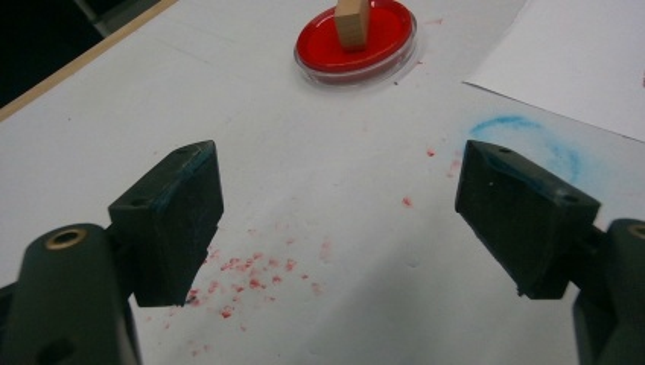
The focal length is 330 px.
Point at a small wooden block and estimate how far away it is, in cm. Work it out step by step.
Pixel: (359, 19)
Edge pixels: (335, 25), (367, 25)
Apparent span = 367 - 335 = 32 px
Real span: about 1.9 cm
Depth = focal length * real span / apparent span = 330 * 1.9 / 32 = 19.6 cm
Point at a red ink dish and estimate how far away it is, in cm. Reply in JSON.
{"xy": [332, 66], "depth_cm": 19.8}
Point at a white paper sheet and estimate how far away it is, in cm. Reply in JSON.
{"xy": [565, 64], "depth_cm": 16.8}
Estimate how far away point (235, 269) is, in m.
0.152
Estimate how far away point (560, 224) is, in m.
0.071
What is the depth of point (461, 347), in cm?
11.1
